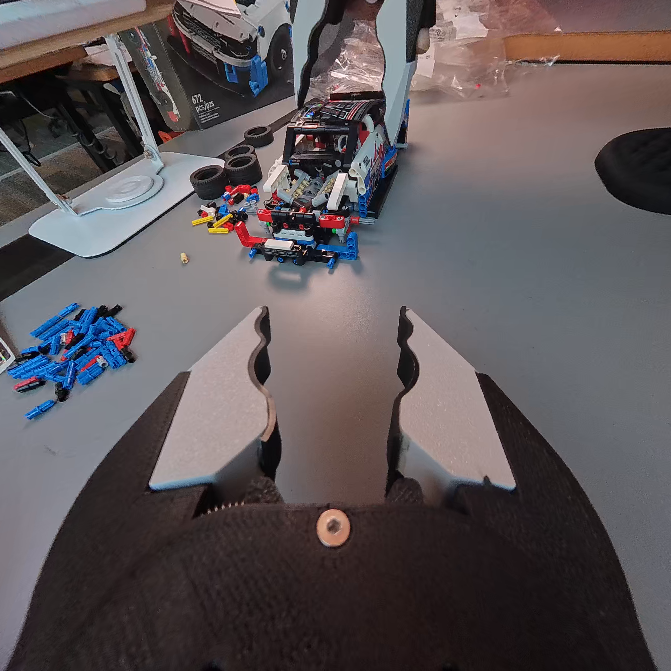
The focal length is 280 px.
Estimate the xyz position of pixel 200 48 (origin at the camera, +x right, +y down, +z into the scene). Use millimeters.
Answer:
(-207, -442, 433)

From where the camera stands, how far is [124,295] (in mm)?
263

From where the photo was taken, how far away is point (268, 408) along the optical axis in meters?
0.079

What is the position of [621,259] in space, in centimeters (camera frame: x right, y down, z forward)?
(21.8, -5.8, 21.5)

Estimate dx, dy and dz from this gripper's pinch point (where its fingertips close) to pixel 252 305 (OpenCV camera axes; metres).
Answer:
(-0.070, -0.010, 0.083)

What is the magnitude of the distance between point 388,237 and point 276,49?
0.485 meters

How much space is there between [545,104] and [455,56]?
15.3cm

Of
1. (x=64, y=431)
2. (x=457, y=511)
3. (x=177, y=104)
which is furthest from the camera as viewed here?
(x=177, y=104)

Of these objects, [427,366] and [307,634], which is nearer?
[307,634]

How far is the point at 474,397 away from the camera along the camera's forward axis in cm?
8.2

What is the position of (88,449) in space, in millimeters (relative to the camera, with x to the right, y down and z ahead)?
(-157, 72, 179)

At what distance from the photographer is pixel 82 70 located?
1.240 m

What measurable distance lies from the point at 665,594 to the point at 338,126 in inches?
13.99

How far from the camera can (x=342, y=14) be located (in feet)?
0.843

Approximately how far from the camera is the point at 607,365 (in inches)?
6.67

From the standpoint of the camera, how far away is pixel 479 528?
5.0 centimetres

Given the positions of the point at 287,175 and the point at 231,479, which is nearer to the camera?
the point at 231,479

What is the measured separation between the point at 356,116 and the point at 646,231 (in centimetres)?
26.3

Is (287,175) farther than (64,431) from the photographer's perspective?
Yes

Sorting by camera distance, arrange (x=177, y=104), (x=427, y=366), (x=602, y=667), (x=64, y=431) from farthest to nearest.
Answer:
(x=177, y=104)
(x=64, y=431)
(x=427, y=366)
(x=602, y=667)

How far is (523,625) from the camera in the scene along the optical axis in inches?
1.57

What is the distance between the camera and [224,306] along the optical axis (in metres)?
0.239

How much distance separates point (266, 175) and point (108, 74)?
1491 mm

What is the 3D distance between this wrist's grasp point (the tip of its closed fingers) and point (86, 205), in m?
0.415

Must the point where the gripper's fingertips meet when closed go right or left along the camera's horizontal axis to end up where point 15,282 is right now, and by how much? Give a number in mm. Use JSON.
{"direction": "left", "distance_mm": 337}

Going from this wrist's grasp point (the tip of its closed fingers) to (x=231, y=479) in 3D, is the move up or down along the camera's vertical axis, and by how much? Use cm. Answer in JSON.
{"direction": "down", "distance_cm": 4.7}

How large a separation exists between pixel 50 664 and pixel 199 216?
365 mm
